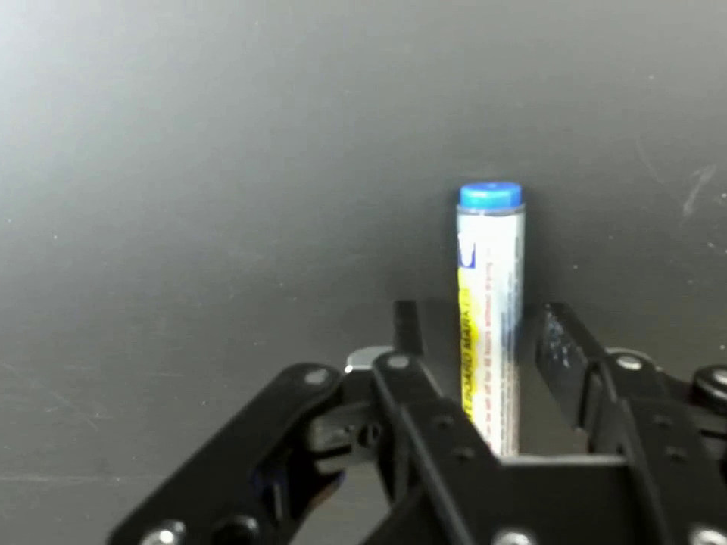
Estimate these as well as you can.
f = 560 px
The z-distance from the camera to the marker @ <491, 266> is 16.0 cm.
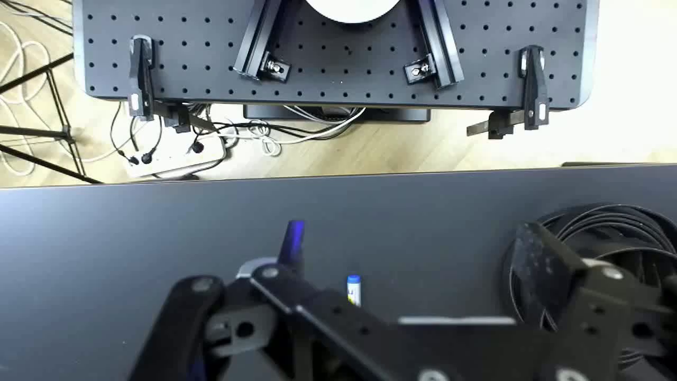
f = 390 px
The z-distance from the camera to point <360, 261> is 54.3 cm.
